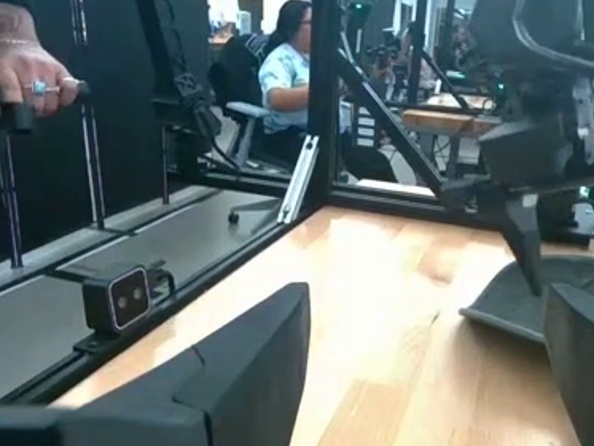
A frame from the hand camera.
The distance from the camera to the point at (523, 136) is 12.2 in.
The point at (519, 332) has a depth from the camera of 16.0 in.
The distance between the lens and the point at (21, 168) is 96.7 in.
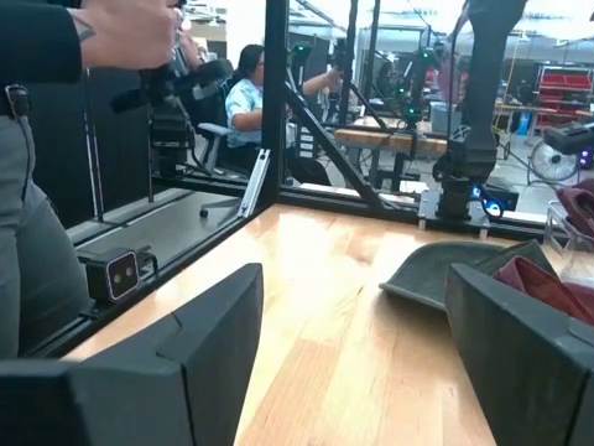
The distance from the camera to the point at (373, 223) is 29.2 in.
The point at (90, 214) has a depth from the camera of 104.6 in.
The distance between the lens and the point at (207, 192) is 34.5 in.
